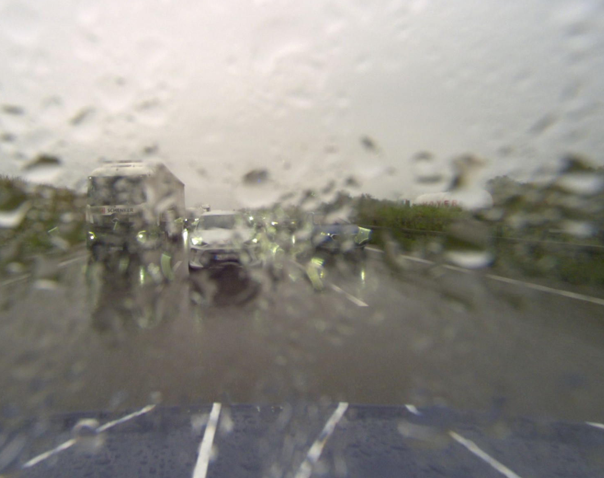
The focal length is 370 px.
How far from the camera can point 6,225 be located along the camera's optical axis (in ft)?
62.2

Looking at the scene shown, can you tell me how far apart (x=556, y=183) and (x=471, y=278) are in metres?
48.0

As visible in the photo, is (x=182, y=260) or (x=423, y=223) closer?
(x=182, y=260)

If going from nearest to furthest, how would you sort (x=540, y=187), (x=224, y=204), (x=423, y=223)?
(x=224, y=204) < (x=423, y=223) < (x=540, y=187)

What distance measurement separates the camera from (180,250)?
15.9m

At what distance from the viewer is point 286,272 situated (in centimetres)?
1041

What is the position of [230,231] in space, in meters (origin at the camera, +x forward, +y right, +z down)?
(10.68, -2.16, -0.22)

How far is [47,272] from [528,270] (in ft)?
40.3

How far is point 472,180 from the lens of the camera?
68.7m

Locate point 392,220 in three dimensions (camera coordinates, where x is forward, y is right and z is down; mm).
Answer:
(16708, 3453, -798)

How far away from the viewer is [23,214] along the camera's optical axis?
23.3 m

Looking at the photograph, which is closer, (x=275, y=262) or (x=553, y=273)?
(x=553, y=273)

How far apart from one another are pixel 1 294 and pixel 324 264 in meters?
9.90

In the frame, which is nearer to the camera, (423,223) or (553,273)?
(553,273)

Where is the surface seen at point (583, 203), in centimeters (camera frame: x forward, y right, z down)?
(4161, 2507, -355)

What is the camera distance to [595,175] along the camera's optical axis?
4756 centimetres

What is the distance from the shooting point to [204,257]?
8.37 m

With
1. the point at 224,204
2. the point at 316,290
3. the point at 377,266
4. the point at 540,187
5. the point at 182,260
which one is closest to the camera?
the point at 316,290

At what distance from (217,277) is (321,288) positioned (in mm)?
2687

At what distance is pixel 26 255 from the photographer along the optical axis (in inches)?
574

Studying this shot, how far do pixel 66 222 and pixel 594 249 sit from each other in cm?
2994

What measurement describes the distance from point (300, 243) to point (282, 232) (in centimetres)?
1202

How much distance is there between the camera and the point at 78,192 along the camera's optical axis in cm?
4114
